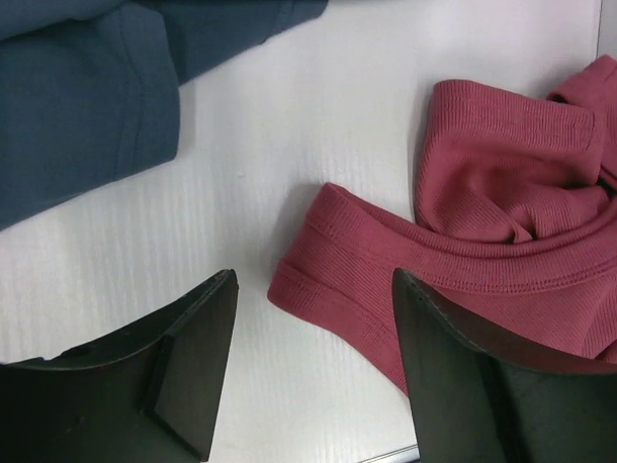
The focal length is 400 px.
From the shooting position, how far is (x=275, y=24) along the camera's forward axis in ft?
0.604

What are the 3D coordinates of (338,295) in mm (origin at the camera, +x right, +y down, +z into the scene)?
(14, 31, 189)

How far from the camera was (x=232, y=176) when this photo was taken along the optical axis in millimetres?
189

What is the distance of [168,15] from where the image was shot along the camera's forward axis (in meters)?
0.165

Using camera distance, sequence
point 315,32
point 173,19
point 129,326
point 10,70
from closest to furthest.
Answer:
point 129,326, point 10,70, point 173,19, point 315,32

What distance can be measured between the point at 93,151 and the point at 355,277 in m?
0.127

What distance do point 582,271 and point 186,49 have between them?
22.0 centimetres

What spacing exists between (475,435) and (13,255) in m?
0.179

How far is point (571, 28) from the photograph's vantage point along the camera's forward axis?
0.823 ft

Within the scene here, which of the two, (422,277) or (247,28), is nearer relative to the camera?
(247,28)

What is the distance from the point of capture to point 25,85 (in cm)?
14.3

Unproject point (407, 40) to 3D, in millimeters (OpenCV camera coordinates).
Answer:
(54, -104, 213)

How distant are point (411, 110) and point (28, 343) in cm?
21.5

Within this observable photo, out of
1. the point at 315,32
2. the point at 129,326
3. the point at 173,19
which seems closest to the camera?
the point at 129,326

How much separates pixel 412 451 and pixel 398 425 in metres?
0.022

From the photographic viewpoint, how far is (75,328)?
0.172m

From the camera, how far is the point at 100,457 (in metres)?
0.063

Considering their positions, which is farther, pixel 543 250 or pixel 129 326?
pixel 543 250

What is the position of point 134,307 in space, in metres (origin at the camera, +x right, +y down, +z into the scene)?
(-0.079, 0.035, 0.179)

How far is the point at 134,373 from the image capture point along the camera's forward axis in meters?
0.068

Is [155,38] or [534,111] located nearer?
[155,38]

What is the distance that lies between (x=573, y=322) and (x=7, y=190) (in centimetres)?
26.4

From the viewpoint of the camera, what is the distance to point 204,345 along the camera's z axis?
109 mm
